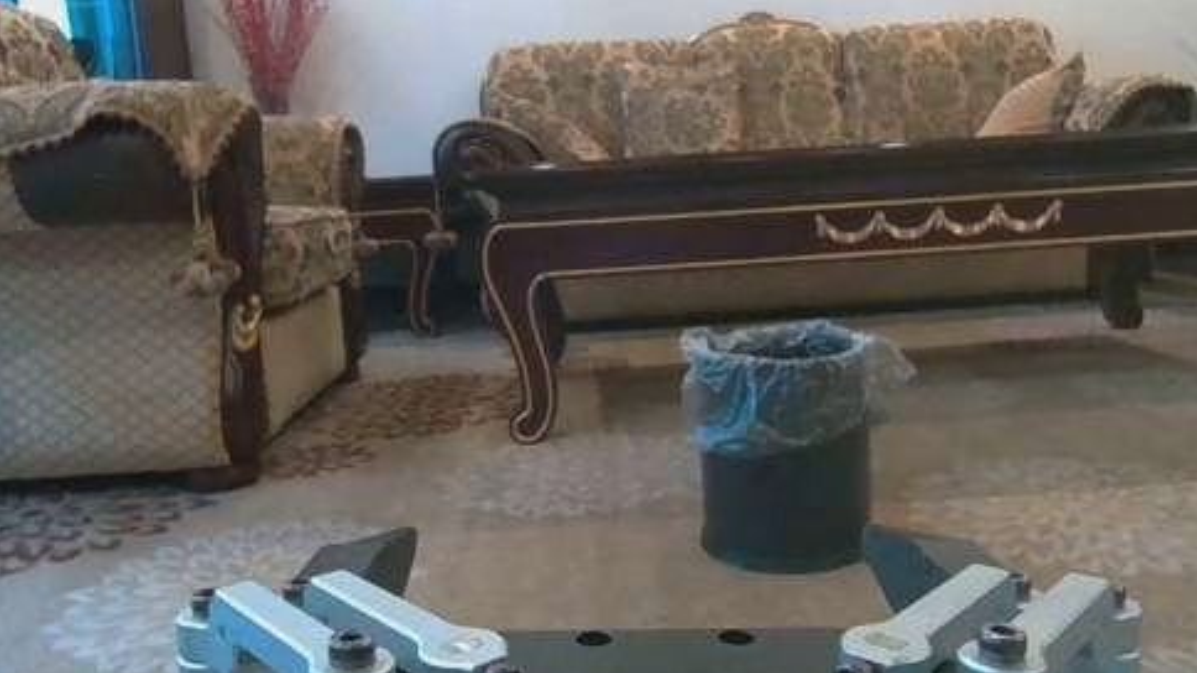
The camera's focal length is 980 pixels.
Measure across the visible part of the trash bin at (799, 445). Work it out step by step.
Actual span ≈ 33.4 cm
Edge pixels: (795, 326), (804, 570)
Span in the image = √((804 − 795)² + (570 − 326)²) = 244 px
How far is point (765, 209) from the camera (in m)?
1.78
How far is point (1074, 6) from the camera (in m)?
3.78
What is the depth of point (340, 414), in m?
2.16
